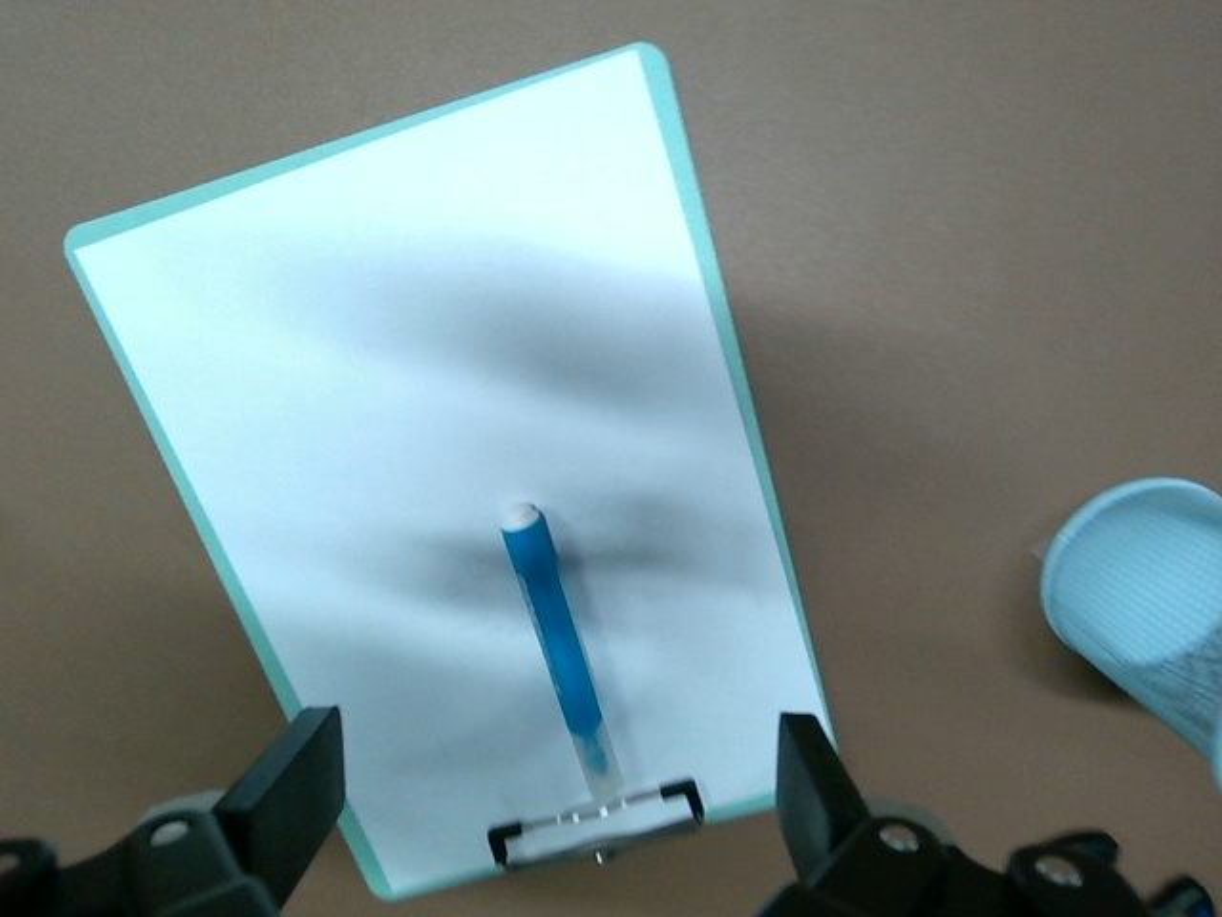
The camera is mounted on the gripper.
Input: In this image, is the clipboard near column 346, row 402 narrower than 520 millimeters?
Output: Yes.
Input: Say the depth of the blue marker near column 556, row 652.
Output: 294 millimeters.
